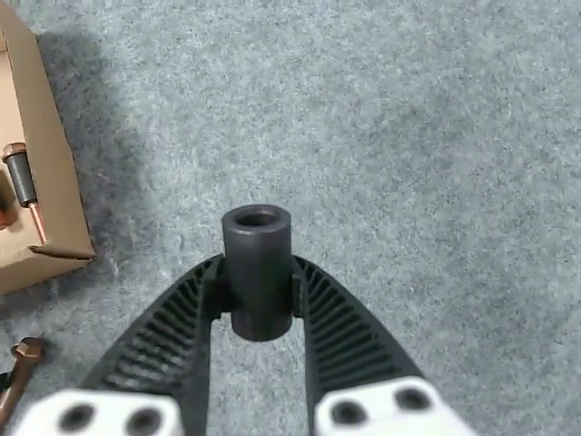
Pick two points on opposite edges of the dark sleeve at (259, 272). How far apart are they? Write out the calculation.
Physical span ≈ 2.0 cm
Endpoints: (227, 274), (291, 271)
Span in the image = √((291 − 227)² + (274 − 271)²) = 64 px
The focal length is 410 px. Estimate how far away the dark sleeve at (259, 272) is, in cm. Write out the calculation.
Distance from the camera = focal length × physical span ÷ span in the image = 410 × 2.0 ÷ 64 = 12.8 cm
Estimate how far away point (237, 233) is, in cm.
11.9
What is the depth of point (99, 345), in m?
0.266
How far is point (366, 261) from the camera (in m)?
0.268
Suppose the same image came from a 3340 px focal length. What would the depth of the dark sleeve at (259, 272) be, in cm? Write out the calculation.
Distance from the camera = focal length × physical span ÷ span in the image = 3340 × 2.0 ÷ 64 = 104.4 cm
